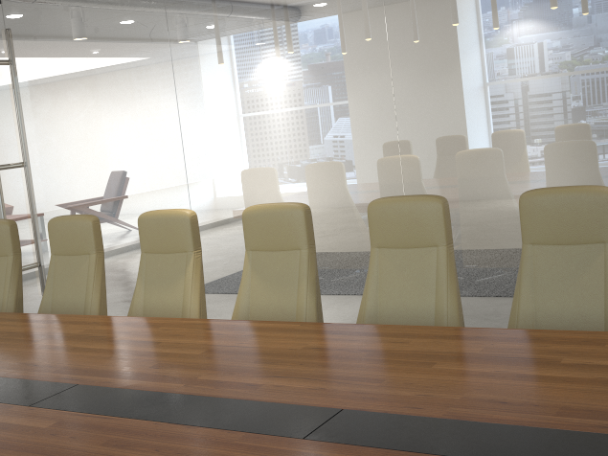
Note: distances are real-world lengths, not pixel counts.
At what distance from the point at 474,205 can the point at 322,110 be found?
4.50 feet

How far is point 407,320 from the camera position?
429 centimetres

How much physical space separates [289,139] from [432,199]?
8.50 ft

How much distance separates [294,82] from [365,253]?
4.67ft

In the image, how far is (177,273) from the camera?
5.09 m

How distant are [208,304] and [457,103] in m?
2.82

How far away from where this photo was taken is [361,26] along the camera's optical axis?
6182 millimetres

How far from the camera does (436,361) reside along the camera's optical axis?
127 inches

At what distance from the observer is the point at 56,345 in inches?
164

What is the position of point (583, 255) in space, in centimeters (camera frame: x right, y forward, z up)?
(126, 388, -12)

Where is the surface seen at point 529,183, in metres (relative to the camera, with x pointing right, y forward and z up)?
(1.52, 5.76, 0.30)

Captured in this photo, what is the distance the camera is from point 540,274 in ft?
13.0

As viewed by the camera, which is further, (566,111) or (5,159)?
(5,159)

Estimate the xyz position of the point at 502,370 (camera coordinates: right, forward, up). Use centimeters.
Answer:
(70, 304, -50)

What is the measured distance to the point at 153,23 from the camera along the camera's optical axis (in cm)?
715

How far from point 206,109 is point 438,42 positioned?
82.4 inches

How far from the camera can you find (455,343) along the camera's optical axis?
3436 mm

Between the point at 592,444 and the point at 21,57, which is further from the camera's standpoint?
the point at 21,57

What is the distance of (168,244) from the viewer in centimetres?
513

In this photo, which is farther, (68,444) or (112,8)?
(112,8)

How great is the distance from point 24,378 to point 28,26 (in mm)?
5186

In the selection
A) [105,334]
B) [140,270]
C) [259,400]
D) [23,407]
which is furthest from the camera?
[140,270]

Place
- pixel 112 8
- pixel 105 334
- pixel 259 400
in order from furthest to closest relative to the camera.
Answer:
pixel 112 8 > pixel 105 334 > pixel 259 400
